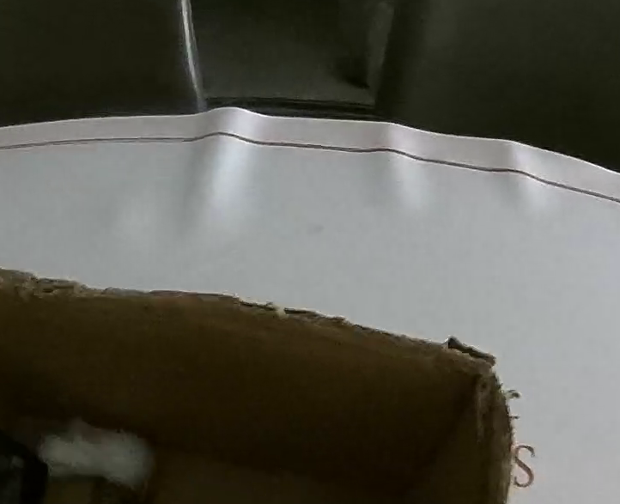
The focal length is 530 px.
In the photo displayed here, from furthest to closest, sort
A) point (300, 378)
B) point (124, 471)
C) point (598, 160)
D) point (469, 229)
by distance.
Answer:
point (598, 160), point (469, 229), point (124, 471), point (300, 378)

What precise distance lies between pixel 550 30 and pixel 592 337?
357 mm

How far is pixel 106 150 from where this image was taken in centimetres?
41.1

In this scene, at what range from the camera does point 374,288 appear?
1.059 ft

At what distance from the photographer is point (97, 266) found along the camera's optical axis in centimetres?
33.9

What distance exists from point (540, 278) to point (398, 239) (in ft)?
0.321

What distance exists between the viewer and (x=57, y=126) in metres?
0.438

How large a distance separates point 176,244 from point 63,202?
0.363ft

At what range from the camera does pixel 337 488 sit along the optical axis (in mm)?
233

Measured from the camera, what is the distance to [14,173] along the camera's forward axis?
15.95 inches

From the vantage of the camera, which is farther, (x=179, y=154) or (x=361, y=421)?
(x=179, y=154)

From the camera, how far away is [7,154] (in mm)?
423

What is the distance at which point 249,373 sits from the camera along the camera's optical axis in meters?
0.157

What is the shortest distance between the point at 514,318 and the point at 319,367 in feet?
0.678

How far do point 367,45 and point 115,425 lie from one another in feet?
4.796

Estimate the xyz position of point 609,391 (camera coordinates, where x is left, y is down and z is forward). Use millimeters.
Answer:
(-185, 74, 280)

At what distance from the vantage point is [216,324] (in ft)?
0.449

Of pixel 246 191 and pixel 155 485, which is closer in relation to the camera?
pixel 155 485

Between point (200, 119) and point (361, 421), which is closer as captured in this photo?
point (361, 421)

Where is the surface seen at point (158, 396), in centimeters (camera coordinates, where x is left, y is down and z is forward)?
(5.8, 5.4, 19.0)

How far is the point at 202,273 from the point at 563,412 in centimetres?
23.7

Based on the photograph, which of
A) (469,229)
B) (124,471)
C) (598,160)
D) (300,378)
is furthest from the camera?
(598,160)

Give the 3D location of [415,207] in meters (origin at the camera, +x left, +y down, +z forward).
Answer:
(-0.072, -0.033, 0.363)
